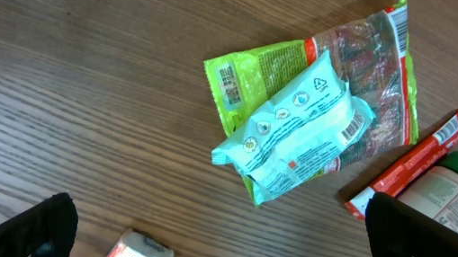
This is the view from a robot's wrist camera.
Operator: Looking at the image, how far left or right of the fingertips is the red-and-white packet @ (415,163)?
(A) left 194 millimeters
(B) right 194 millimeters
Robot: B
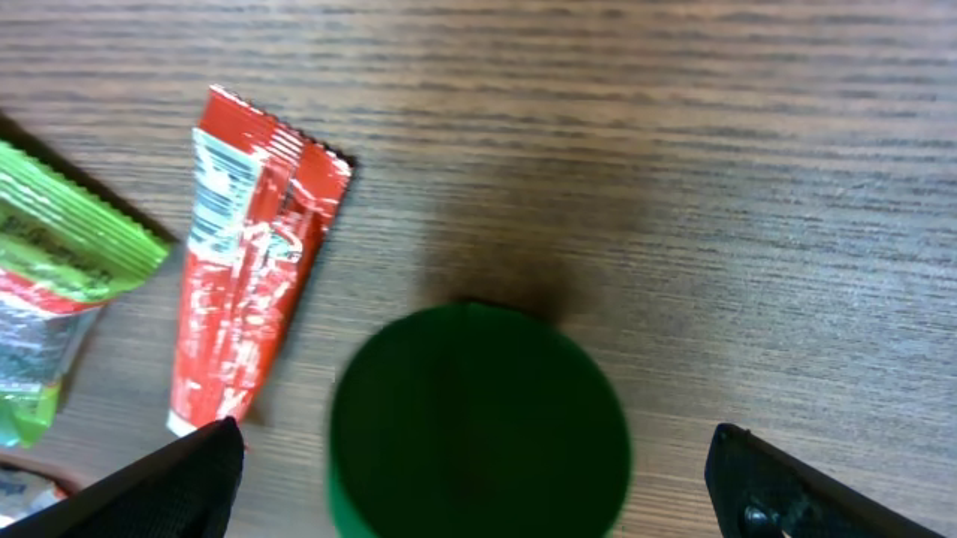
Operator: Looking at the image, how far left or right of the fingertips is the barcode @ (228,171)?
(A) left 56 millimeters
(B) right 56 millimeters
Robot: A
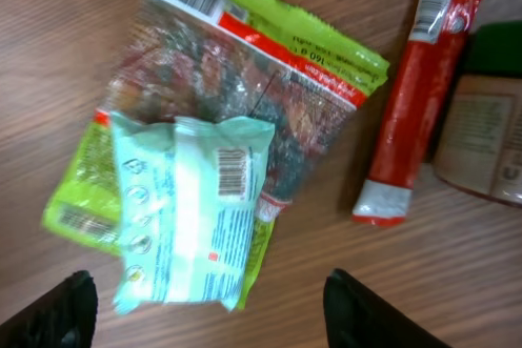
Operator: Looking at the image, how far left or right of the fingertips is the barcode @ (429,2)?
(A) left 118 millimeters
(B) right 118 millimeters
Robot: B
